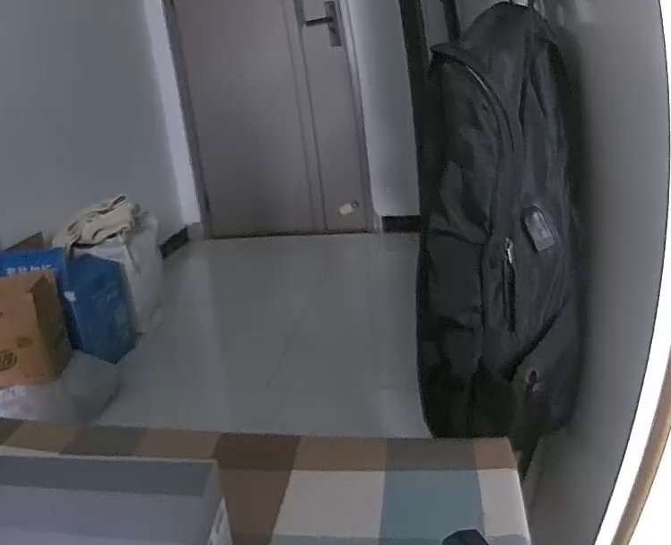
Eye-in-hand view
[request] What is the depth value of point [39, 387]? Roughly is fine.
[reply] 108 cm
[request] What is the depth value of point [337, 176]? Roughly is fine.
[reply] 254 cm
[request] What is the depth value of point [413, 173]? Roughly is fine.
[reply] 249 cm
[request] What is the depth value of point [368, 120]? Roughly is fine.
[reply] 244 cm
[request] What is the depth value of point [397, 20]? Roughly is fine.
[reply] 226 cm
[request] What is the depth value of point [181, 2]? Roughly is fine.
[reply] 234 cm
